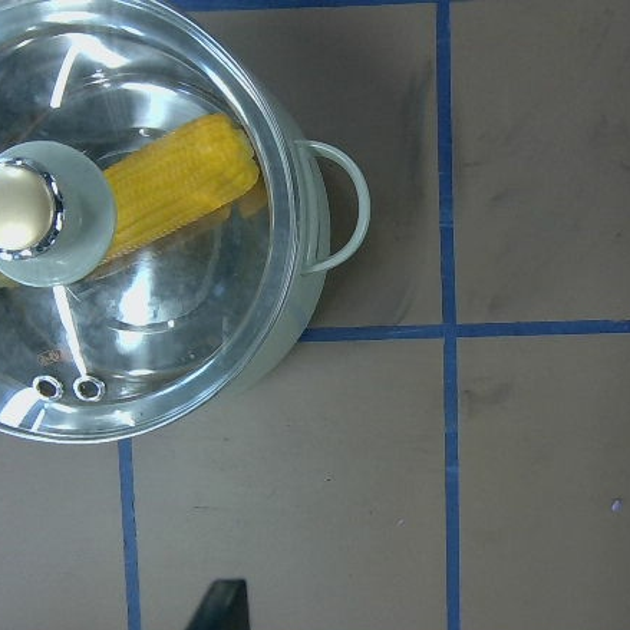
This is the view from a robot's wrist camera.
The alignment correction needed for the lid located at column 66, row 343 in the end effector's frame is 21.0 cm left and 3.7 cm up.
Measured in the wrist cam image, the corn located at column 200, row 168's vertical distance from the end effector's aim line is 13.9 cm up.
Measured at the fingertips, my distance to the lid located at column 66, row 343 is 32.3 cm.
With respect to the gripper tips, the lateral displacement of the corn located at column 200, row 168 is 12.7 cm left.
